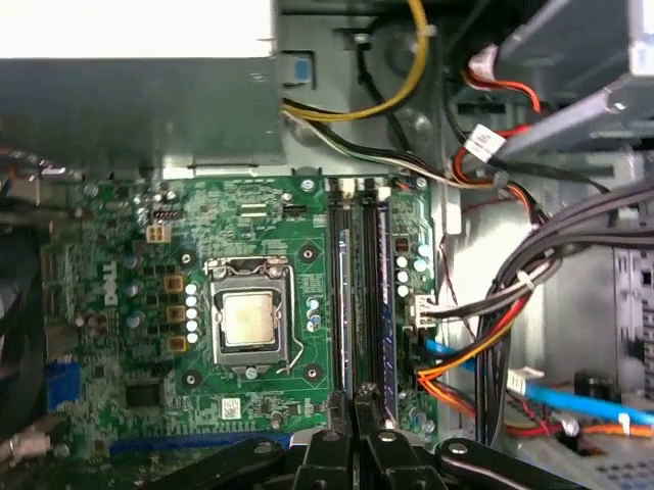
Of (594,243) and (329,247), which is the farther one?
(329,247)

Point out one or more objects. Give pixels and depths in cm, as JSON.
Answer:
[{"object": "power supply", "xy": [132, 101], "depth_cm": 14.3}, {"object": "CPU socket", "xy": [247, 317], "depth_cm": 24.6}]

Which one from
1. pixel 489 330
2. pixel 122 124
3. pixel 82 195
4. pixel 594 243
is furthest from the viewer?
pixel 82 195

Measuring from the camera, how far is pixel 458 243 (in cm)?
27.9

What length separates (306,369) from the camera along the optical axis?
10.04 inches

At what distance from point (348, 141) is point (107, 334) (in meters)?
0.195

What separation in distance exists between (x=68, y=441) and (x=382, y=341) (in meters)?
0.201

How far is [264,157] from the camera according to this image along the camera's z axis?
0.789 feet

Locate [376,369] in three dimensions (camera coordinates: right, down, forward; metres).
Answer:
(0.032, 0.074, 0.251)

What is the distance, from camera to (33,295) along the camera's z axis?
19.4 cm

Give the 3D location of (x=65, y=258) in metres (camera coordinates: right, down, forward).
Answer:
(-0.158, 0.005, 0.244)

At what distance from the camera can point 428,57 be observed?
10.64 inches

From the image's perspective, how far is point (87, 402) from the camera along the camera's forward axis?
24.6cm

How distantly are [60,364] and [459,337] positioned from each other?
0.250 metres

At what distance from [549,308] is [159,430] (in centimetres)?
27.4

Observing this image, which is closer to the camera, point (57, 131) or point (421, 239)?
point (57, 131)

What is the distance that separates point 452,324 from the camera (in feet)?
0.873

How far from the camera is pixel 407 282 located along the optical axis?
25.5cm
